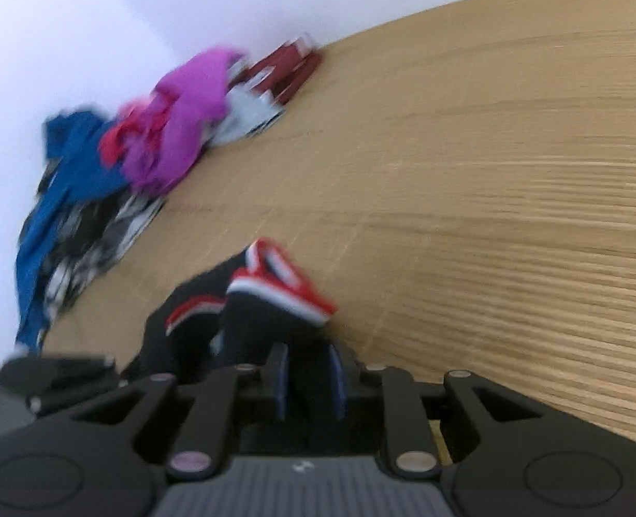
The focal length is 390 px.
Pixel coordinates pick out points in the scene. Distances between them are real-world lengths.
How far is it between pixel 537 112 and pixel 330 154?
24.6 centimetres

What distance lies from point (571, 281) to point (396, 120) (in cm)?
29.6

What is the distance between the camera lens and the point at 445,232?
0.844 feet

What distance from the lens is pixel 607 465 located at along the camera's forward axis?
0.050 meters

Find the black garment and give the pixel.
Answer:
[246, 312]

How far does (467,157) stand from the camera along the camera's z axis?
296 mm

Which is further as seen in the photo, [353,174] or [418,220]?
[353,174]

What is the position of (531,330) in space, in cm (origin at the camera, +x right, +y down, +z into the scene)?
(10.8, 3.5, 17.3)

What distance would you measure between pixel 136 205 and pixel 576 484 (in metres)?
0.865

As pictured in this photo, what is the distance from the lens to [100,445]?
5.8 centimetres

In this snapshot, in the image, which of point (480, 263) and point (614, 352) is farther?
point (480, 263)

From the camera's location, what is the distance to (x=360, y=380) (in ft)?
0.315

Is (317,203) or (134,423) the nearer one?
(134,423)

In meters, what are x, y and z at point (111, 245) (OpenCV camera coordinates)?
(-0.441, -0.033, 0.744)

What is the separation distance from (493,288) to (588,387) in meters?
0.082

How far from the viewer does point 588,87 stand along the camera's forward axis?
10.17 inches

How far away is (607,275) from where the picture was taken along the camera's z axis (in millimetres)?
161

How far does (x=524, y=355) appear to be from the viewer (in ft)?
0.547
